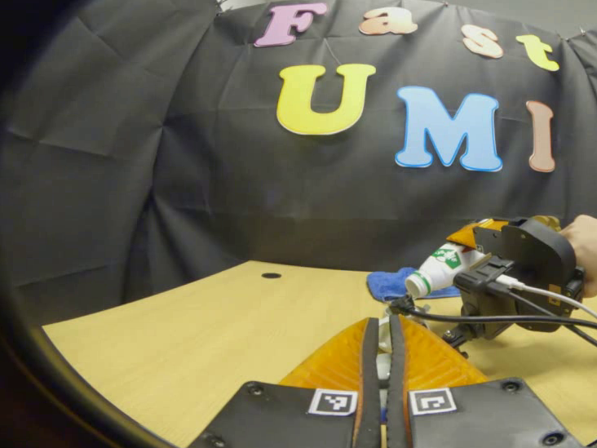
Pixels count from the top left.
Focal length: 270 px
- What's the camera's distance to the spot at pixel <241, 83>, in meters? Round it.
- 0.85 meters
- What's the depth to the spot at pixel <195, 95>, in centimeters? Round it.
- 86 centimeters
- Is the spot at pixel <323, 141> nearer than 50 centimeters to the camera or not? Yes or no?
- no
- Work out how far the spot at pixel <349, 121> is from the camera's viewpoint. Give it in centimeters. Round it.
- 79 centimeters
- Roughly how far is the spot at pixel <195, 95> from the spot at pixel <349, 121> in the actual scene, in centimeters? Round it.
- 62 centimeters
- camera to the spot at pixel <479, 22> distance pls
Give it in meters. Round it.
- 0.63 meters
